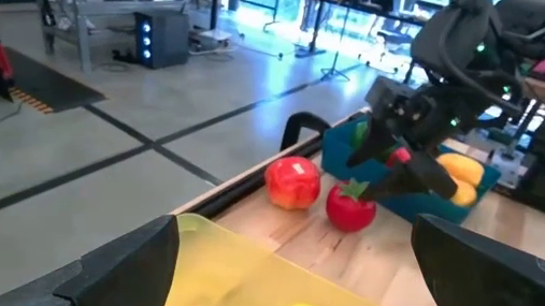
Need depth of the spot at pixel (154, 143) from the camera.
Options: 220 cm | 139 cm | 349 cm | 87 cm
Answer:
220 cm
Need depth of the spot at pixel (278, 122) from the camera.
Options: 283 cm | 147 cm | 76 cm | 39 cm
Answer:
283 cm
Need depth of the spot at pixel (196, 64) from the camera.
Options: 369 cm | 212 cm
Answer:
369 cm
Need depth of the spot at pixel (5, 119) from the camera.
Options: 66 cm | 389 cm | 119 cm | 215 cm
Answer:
215 cm
